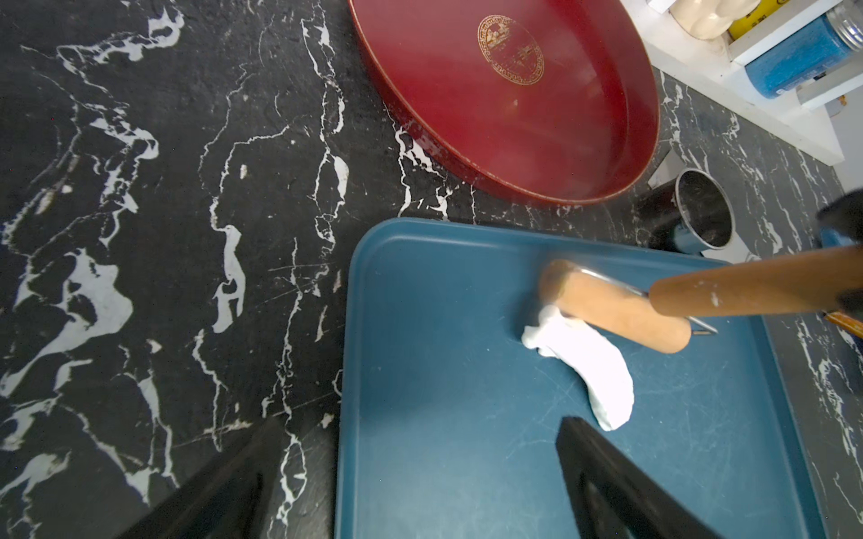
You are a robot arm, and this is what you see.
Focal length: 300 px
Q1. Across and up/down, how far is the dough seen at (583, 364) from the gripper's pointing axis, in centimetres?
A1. right by 10.4 / down by 5.5

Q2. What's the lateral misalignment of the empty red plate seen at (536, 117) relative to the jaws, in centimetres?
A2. right by 10.0

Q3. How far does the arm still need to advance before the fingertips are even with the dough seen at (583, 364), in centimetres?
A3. 8.3

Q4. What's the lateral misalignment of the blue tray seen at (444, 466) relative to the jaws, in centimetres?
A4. right by 1.2

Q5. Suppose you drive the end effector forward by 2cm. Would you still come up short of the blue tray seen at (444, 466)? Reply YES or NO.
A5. YES

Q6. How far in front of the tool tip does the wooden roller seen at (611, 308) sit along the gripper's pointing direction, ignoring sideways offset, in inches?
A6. 3.7

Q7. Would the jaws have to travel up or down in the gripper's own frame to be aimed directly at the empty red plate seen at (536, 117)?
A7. up

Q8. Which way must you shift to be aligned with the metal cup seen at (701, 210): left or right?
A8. right

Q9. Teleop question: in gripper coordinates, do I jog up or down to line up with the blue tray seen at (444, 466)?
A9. down

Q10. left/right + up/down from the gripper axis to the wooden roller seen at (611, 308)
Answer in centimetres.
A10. right by 11.8 / down by 2.0

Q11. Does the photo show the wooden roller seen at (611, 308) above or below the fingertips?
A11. above

